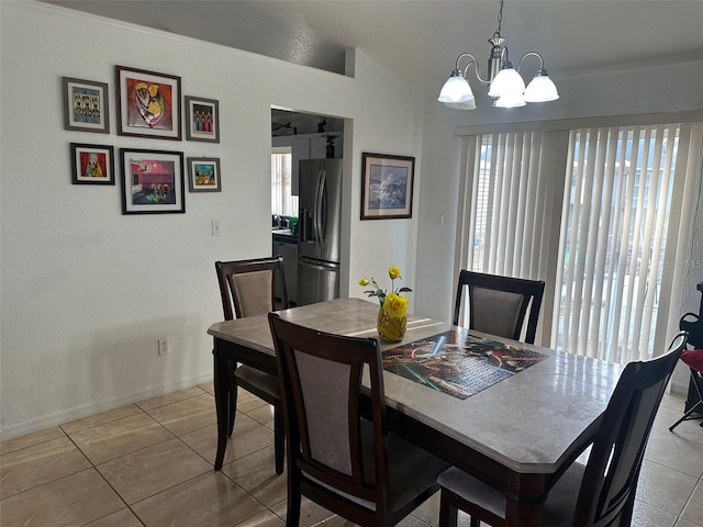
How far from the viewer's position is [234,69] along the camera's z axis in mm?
3365

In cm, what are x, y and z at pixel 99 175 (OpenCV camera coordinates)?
(-150, -53, 284)

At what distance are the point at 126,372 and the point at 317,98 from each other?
2.52 meters

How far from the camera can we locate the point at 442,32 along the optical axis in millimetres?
3582

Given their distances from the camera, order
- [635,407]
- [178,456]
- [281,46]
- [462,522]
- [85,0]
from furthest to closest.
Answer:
[281,46] → [85,0] → [178,456] → [462,522] → [635,407]

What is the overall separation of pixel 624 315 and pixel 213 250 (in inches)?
121

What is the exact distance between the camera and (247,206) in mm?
3600

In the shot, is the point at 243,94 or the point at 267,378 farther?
the point at 243,94

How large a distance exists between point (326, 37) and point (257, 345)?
292 centimetres

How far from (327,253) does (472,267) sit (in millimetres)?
1398

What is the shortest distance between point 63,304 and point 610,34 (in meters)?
3.82

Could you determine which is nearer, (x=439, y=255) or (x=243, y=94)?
(x=243, y=94)

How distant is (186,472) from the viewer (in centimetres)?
243

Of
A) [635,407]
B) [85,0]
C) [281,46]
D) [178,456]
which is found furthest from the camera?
[281,46]

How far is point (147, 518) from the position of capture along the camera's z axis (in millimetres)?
2084

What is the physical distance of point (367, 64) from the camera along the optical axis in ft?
13.9

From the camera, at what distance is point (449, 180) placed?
4.64 meters

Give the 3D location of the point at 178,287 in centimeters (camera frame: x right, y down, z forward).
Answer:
(-120, 16, 329)

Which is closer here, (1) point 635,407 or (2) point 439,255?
(1) point 635,407

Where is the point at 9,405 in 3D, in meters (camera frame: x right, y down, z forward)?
(-1.94, 0.81, 2.69)

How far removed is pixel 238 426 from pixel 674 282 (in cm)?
314

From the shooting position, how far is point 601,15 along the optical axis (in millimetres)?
2955

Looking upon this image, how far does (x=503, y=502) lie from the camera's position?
149 cm
